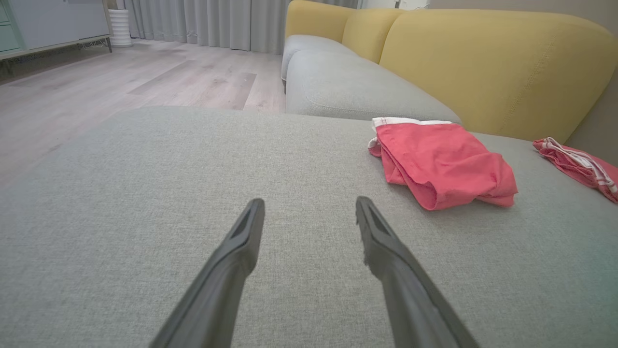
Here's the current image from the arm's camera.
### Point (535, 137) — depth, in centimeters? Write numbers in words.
seventy-two centimetres

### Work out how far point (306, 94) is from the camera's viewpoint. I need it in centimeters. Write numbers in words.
seventy-five centimetres

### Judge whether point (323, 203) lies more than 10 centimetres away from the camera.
yes

